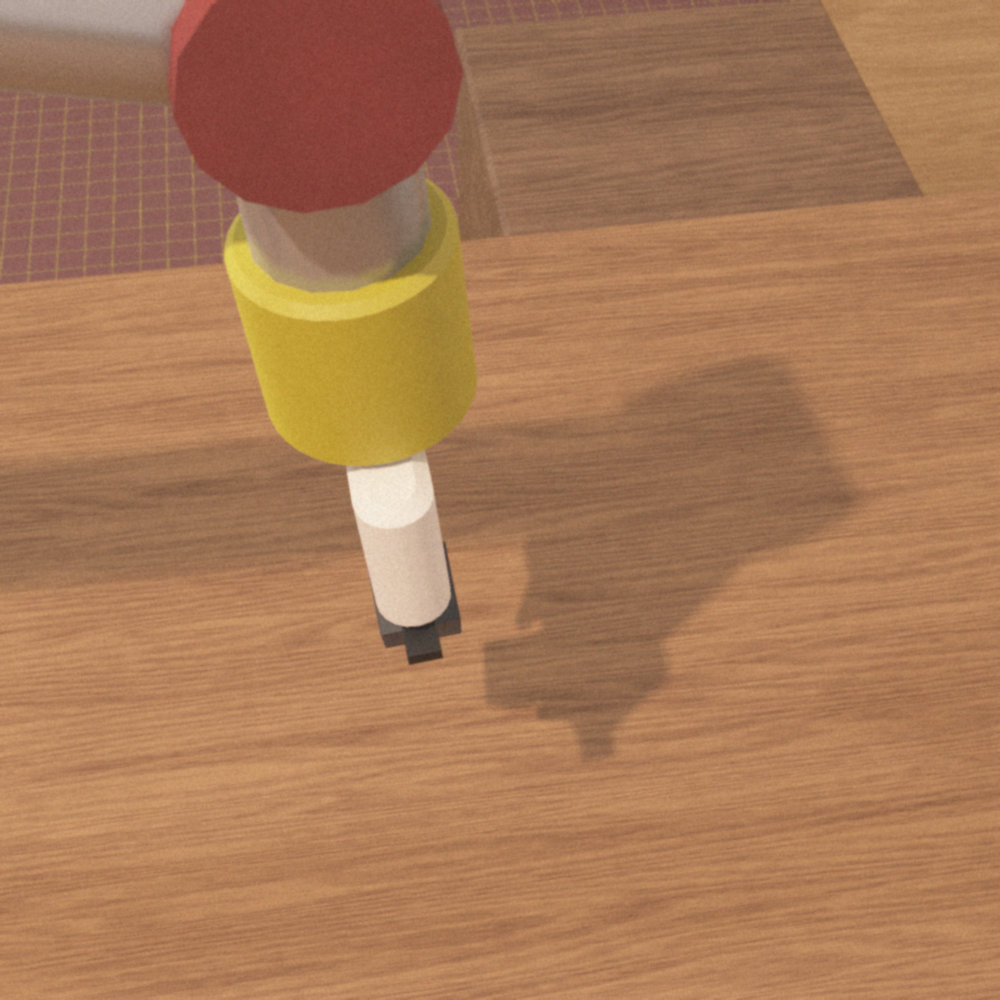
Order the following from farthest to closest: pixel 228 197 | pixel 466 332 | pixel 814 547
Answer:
pixel 228 197 → pixel 814 547 → pixel 466 332

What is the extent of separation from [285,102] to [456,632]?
267 millimetres

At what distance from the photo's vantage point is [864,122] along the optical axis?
3.470ft

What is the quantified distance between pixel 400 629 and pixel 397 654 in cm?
15.0

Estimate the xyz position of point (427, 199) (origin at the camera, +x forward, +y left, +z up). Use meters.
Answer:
(0.413, 0.020, 0.082)

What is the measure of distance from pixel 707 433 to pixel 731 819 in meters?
0.223

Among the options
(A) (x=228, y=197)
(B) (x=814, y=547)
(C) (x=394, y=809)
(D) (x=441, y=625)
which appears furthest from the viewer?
(A) (x=228, y=197)

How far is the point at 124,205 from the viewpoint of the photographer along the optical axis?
1935 millimetres

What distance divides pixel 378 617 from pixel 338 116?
23.4cm

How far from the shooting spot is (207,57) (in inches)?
13.02

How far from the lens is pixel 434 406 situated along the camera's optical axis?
0.443m

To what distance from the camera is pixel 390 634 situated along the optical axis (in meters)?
0.545

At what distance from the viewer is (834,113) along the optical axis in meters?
1.065

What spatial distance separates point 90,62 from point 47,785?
0.393 m

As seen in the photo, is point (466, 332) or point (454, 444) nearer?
point (466, 332)

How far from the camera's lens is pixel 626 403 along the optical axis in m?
0.796

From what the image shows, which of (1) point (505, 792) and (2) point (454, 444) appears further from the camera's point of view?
(2) point (454, 444)

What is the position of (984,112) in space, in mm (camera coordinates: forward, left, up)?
(1831, -588, 470)

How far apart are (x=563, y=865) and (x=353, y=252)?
1.048ft

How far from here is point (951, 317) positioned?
84.0cm

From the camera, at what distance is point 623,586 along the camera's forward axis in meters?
0.717

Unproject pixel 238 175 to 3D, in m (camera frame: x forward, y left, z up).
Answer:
(0.356, 0.062, 0.076)
